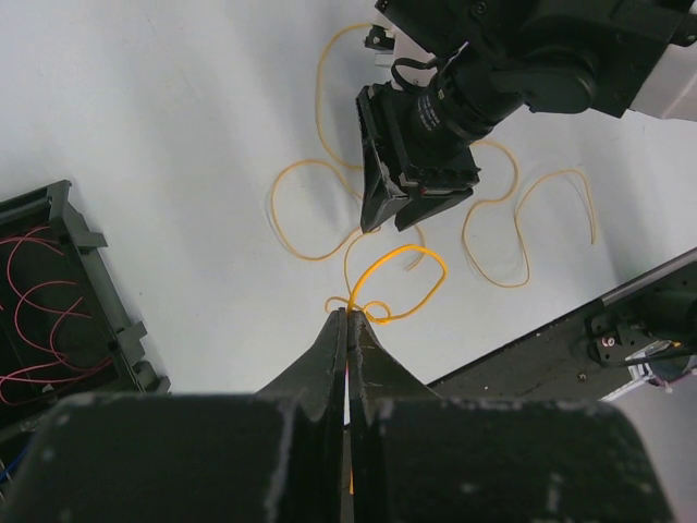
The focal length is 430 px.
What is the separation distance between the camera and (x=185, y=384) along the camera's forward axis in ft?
1.391

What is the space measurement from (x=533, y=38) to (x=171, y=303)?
1.209ft

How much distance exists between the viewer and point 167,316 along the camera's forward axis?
415 mm

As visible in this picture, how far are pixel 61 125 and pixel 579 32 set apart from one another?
414 mm

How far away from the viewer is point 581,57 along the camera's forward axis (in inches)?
8.07

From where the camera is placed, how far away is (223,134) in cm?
41.4

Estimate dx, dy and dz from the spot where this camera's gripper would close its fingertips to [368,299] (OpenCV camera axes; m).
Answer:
(0.020, 0.019, 0.311)

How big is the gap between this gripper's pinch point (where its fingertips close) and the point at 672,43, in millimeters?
188

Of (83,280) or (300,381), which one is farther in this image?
(83,280)

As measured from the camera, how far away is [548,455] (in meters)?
0.032

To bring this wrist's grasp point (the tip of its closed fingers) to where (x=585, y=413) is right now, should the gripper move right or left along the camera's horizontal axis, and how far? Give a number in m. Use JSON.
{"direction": "right", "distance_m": 0.020}

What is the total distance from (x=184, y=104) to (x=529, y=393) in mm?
500

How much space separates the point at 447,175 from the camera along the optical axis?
0.337 metres

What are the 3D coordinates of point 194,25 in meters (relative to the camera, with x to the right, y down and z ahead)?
(-0.150, -0.228, 0.401)

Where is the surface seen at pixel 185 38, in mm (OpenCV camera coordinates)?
(-158, -215, 400)

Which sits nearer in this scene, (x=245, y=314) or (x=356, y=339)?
(x=356, y=339)

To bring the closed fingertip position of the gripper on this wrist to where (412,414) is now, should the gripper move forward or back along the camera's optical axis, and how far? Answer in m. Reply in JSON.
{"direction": "back", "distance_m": 0.116}

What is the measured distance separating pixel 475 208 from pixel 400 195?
0.180 m

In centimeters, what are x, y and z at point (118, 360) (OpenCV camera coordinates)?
(-18.3, 7.4, 33.1)

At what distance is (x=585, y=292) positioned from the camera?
1.724 feet

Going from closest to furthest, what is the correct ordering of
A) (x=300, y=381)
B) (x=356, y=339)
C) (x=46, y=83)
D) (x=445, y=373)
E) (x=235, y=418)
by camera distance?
1. (x=235, y=418)
2. (x=300, y=381)
3. (x=356, y=339)
4. (x=46, y=83)
5. (x=445, y=373)

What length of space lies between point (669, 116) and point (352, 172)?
0.939ft

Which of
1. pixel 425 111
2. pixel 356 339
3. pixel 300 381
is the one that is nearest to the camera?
pixel 300 381

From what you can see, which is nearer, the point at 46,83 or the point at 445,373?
the point at 46,83

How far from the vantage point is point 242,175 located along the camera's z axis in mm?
421

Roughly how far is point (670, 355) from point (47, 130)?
707 mm

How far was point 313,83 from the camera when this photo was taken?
0.430 metres
